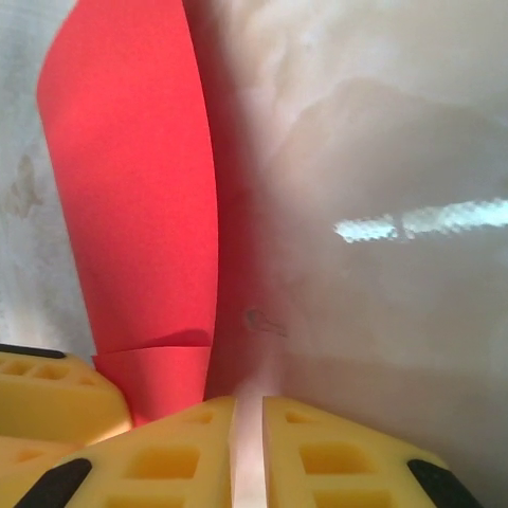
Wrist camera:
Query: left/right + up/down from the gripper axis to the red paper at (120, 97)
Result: I'd say 3.5cm to the left and 6.3cm up.
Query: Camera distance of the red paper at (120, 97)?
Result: Close to 11.0cm.
